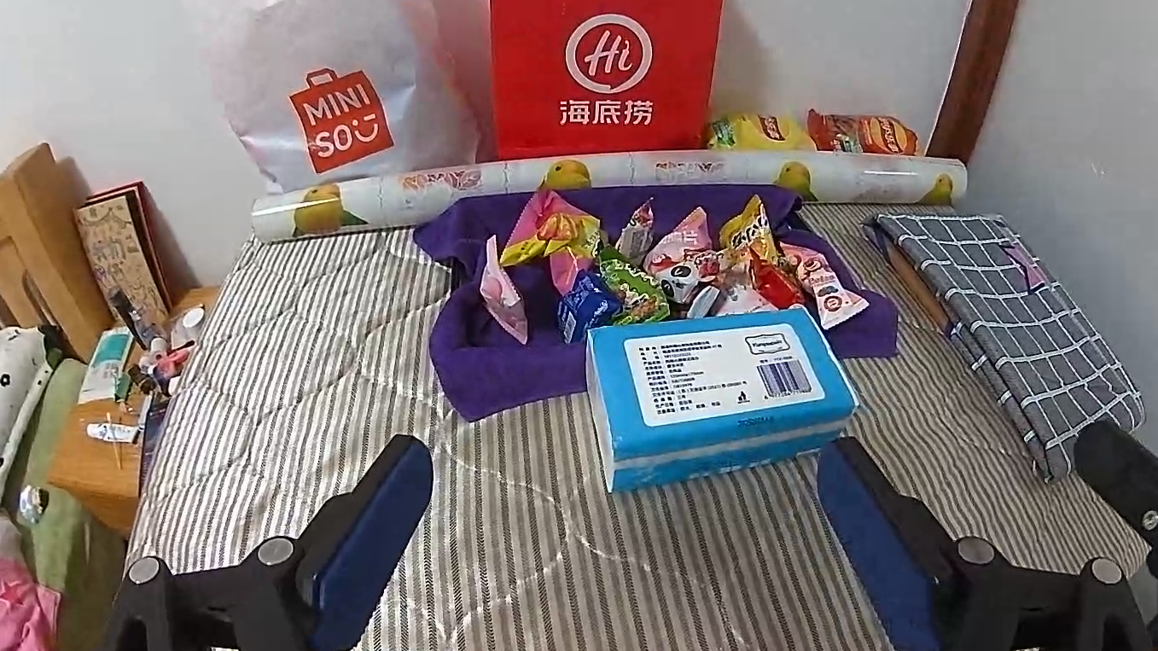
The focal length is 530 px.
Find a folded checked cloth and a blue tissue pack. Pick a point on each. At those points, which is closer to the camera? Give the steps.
Folded checked cloth: at (1010, 321), depth ≈ 41.9 cm
Blue tissue pack: at (719, 398), depth ≈ 29.4 cm
Compare the depths: 29.4 < 41.9
Closer to the camera: blue tissue pack
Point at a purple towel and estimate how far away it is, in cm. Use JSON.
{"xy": [497, 363], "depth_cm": 33.3}
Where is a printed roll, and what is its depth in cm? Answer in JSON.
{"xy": [620, 171], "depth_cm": 50.4}
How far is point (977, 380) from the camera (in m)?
0.392
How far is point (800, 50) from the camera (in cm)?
62.2
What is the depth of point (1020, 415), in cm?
33.7
